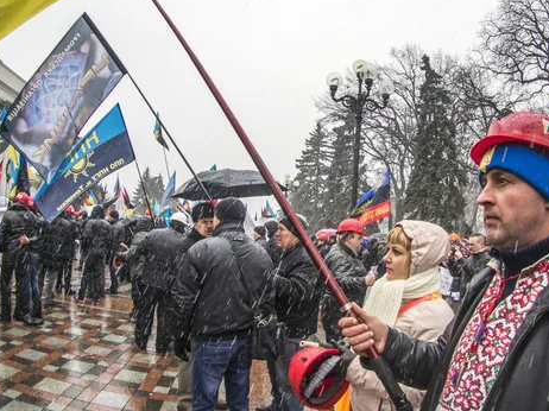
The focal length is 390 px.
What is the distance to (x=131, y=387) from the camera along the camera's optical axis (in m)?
4.77

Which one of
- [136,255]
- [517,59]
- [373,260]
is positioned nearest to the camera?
[136,255]

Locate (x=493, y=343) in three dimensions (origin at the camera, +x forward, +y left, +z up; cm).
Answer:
(126, -73, -46)

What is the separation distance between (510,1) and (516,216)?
23289mm

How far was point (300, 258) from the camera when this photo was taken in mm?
3786

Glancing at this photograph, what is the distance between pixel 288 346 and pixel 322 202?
34.7 meters

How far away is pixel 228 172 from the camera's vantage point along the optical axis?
6.74 metres

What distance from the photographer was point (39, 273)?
833cm

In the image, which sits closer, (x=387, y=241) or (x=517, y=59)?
(x=387, y=241)

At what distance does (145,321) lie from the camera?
6.26m

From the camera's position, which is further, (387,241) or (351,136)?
(351,136)

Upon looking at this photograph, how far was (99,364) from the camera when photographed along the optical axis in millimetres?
5419

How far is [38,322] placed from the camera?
6805 mm

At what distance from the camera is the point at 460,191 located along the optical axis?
26929 millimetres

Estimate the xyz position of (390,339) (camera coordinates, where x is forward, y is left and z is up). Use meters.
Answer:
(1.64, -0.49, -0.57)

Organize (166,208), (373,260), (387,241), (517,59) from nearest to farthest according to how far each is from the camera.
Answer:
(387,241), (373,260), (166,208), (517,59)

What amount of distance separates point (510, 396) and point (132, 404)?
4.26 metres

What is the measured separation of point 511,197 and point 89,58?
5.22 m

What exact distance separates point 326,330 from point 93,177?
4.09 metres

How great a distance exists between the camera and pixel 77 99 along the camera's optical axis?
5.12 meters

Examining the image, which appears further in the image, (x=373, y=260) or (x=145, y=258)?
(x=373, y=260)

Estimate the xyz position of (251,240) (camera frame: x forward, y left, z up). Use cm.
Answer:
(344, 20, -31)

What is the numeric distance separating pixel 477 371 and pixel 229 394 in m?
2.48
